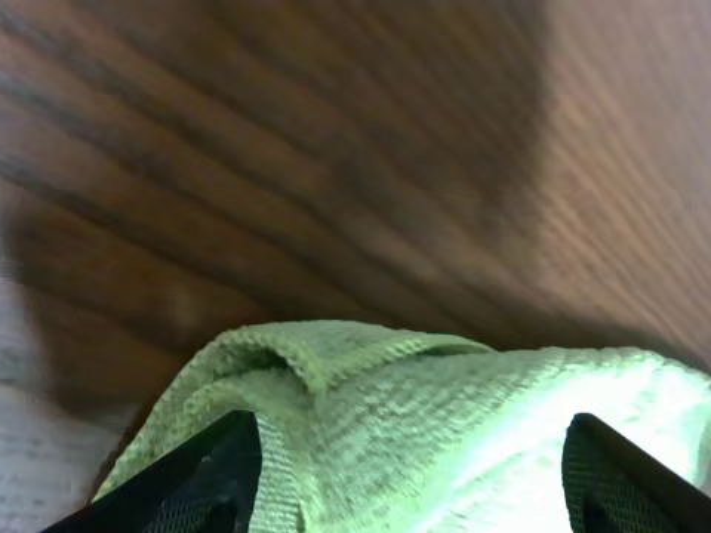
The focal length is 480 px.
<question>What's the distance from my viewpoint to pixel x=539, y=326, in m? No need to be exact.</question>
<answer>It's roughly 0.16 m from the lens.</answer>
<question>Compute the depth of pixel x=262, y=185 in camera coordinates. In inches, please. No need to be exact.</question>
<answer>Approximately 4 in.</answer>
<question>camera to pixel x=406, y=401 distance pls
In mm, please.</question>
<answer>It's 103 mm away.</answer>
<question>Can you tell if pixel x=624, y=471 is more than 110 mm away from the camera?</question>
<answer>no</answer>
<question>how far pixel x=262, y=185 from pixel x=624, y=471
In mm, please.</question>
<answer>Best guess: 81 mm.</answer>
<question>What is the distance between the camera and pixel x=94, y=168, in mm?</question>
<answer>The depth is 86 mm.</answer>
